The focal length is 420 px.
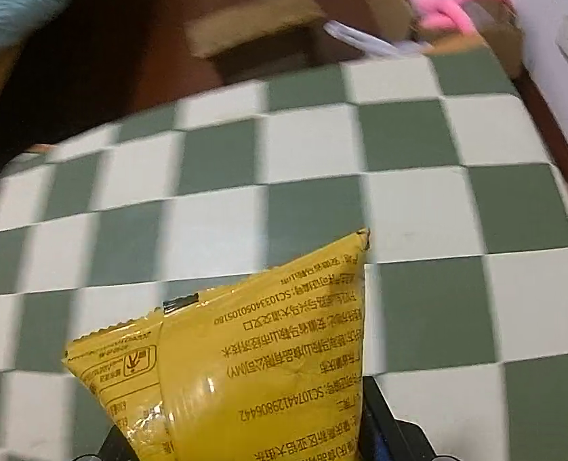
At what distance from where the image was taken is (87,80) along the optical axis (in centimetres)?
122.6

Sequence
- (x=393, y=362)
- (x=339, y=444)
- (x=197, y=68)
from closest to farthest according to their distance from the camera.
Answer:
(x=339, y=444), (x=393, y=362), (x=197, y=68)

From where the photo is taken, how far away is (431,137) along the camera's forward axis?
327 millimetres

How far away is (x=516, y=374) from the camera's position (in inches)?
9.16

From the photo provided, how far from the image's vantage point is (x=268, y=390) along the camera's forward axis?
8.3 cm

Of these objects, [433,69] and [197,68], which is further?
[197,68]

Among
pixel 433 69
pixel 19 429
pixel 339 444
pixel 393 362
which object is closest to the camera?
pixel 339 444

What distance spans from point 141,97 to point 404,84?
3.078 feet

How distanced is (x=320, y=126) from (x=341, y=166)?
47 mm

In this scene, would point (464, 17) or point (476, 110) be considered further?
point (464, 17)

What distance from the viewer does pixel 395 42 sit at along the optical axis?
86.2 cm

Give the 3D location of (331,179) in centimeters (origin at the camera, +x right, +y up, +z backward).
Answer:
(3.7, 4.1, -32.6)

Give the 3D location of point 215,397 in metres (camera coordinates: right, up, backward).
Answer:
(-0.014, -0.035, -0.082)

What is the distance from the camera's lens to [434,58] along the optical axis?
1.206 feet

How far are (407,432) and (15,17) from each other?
3.299 feet

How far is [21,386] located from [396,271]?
32.7 cm

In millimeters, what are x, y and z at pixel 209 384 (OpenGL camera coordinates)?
(-16, -32, -83)

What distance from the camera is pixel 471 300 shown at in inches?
10.31

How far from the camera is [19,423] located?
281 millimetres

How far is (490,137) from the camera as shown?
316 mm

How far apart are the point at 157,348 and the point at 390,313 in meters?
0.209

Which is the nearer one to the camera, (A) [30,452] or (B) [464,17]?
(A) [30,452]

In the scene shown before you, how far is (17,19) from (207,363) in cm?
97.3
